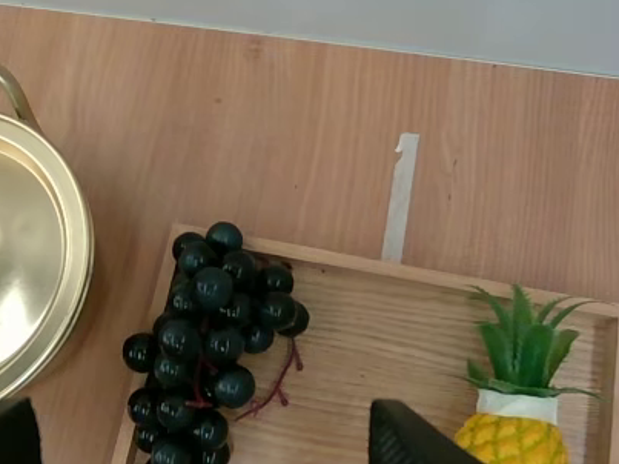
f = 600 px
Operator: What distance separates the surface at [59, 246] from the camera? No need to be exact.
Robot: 30cm
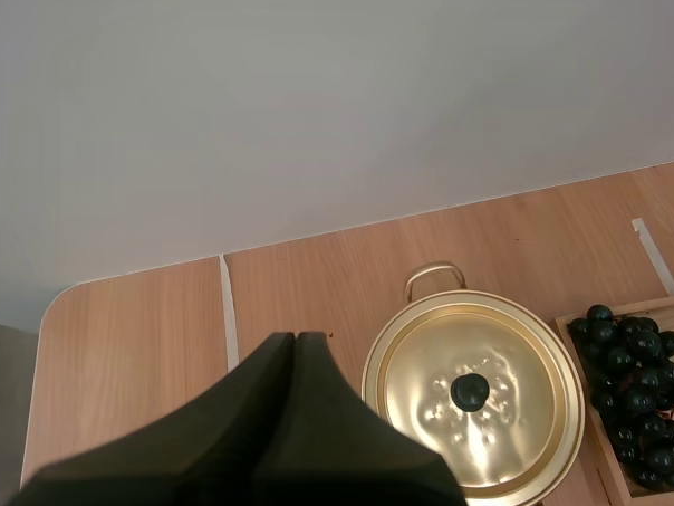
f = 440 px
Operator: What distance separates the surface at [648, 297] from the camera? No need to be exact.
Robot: 42cm
